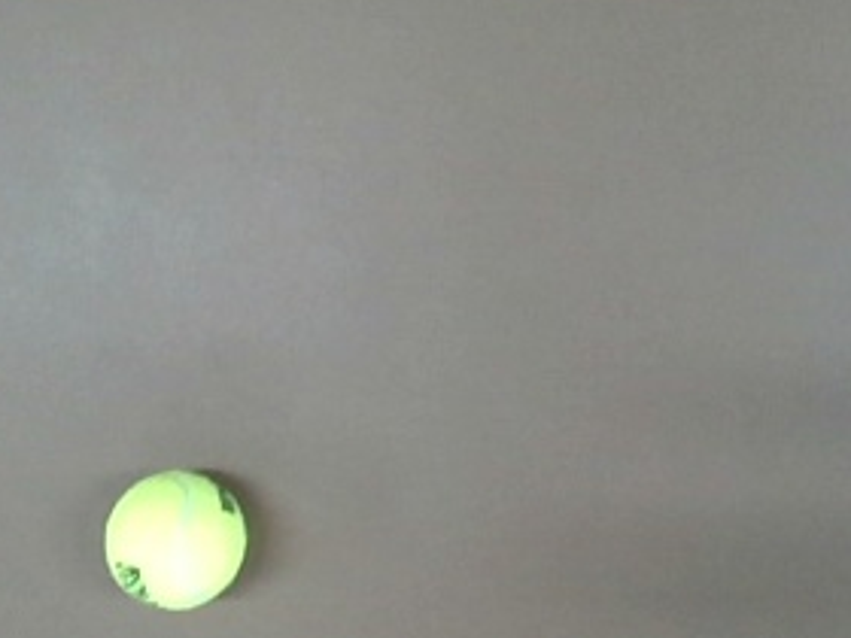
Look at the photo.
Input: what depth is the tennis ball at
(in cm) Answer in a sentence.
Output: As far as I can tell, the tennis ball is 57.4 cm from the camera.
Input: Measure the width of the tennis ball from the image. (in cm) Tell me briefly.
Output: The breadth of the tennis ball is about 6.7 cm.
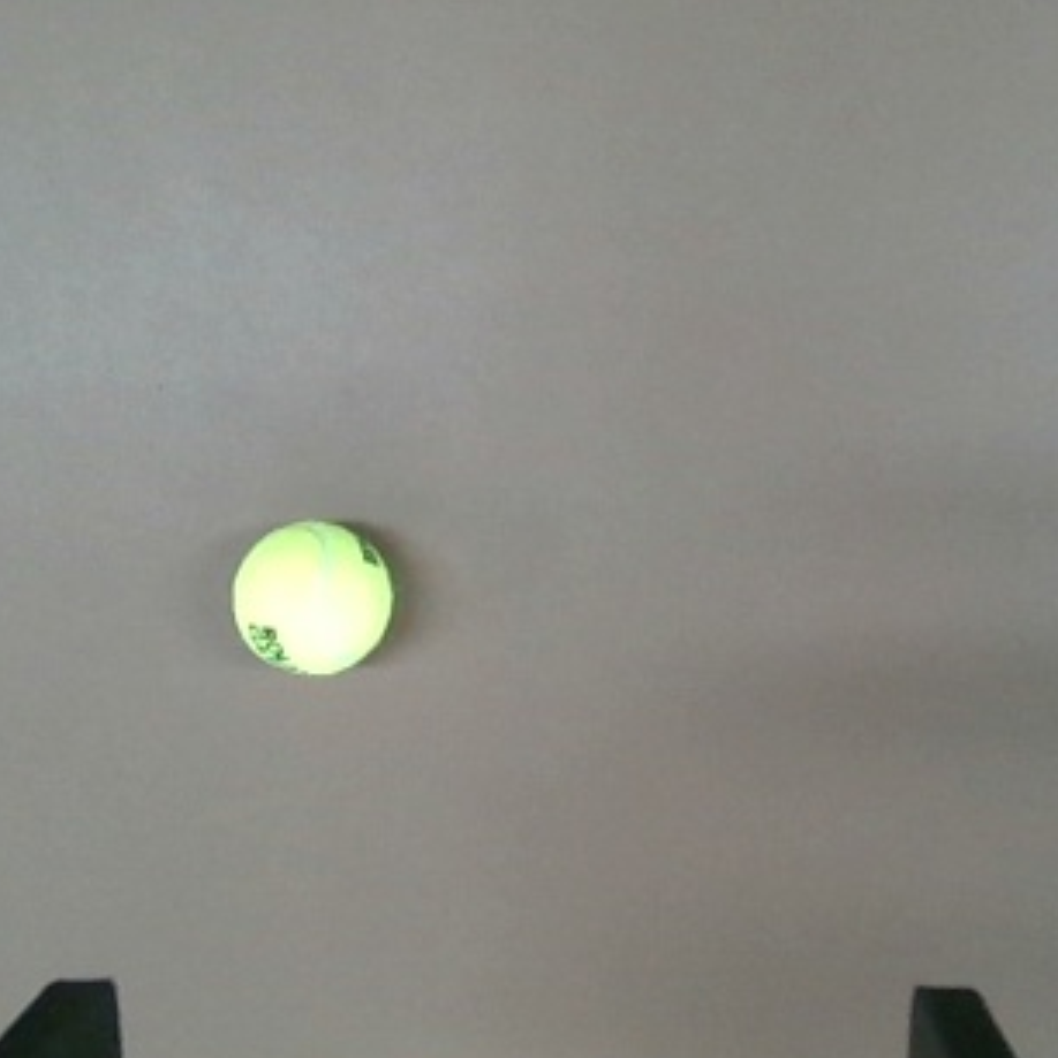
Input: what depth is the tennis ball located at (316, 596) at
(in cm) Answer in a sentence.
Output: As far as I can tell, the tennis ball located at (316, 596) is 58.1 cm from the camera.
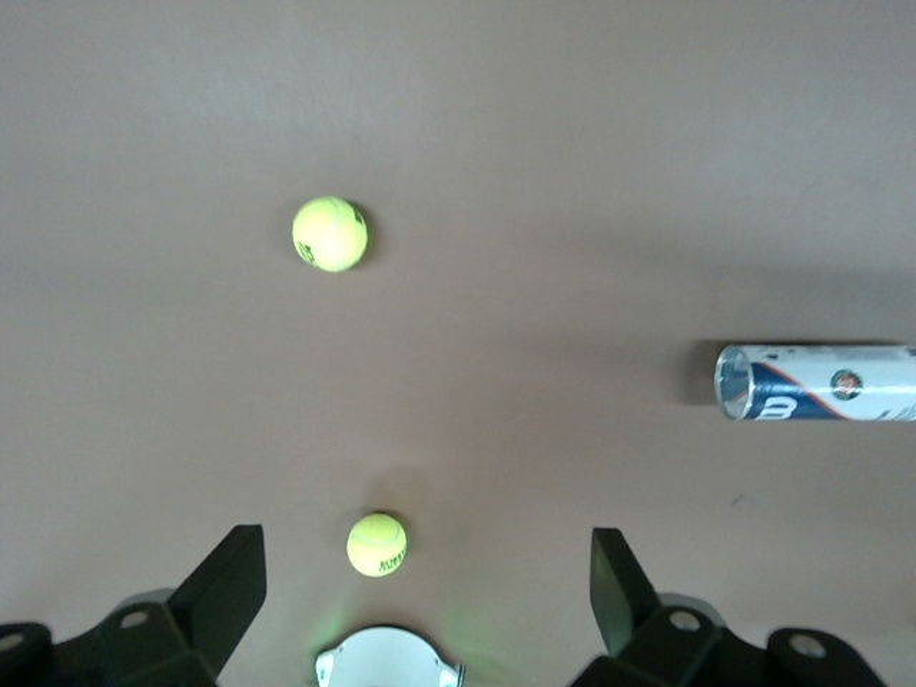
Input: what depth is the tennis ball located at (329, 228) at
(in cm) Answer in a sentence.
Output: As far as I can tell, the tennis ball located at (329, 228) is 51.2 cm from the camera.
